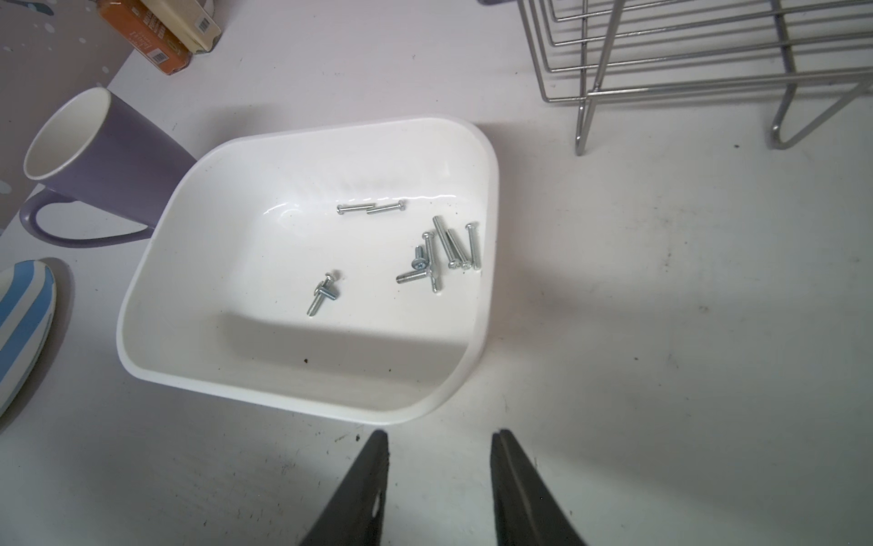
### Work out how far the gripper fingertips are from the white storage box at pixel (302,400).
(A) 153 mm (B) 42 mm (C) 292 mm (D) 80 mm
(D)

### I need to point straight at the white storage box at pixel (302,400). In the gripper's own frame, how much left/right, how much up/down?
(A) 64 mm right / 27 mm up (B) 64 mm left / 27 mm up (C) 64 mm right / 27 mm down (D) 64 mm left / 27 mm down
(D)

